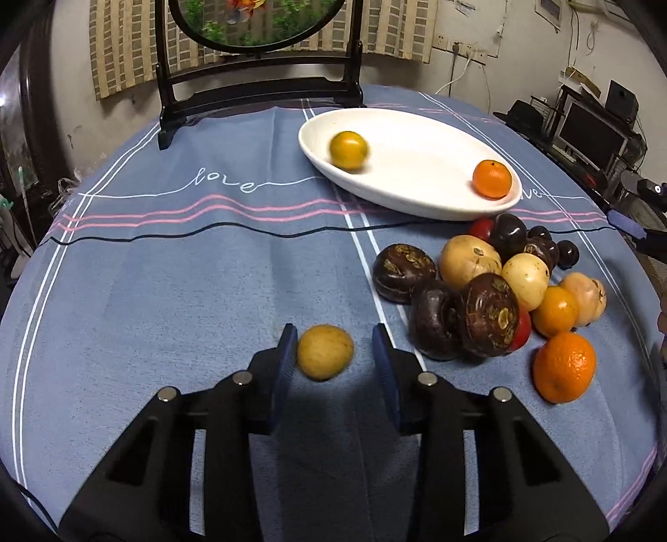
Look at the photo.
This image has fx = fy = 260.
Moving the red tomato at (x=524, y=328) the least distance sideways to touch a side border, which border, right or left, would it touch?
right
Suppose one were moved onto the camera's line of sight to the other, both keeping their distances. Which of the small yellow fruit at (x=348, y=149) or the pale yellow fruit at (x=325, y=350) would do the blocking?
the pale yellow fruit
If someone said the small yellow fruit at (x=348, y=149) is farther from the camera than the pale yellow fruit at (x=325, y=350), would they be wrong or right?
right
